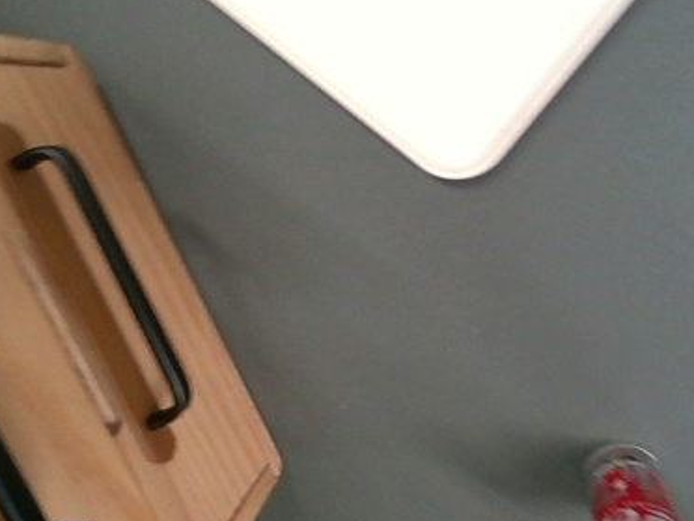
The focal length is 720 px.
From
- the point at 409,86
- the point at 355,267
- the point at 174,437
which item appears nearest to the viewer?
the point at 174,437

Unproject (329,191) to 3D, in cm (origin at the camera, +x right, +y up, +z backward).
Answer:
(-1.2, 4.7, -49.5)

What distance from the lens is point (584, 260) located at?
0.471 metres

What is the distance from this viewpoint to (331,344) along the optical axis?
20.52 inches

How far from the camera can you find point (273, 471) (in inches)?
20.94

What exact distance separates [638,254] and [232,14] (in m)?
0.307

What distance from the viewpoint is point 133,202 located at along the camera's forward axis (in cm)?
49.8

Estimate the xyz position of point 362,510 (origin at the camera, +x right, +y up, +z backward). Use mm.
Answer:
(12, -193, -547)

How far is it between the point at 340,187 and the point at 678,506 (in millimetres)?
325

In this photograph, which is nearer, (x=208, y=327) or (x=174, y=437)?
(x=174, y=437)

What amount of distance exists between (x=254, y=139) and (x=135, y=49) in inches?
4.07

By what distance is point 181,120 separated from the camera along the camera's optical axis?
505mm

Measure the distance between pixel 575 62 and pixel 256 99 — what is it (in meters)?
0.206

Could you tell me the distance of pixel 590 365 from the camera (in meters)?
0.486

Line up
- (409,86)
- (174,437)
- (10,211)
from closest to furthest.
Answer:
(10,211), (174,437), (409,86)

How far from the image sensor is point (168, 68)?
0.499m

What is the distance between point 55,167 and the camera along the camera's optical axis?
425mm

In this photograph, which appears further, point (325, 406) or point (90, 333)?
point (325, 406)

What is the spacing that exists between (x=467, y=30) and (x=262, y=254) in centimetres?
20.4

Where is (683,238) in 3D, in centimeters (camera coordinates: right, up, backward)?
(21.3, 1.4, -45.6)

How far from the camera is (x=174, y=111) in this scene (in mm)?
505

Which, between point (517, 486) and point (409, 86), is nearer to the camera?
point (409, 86)

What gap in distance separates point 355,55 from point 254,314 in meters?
0.196
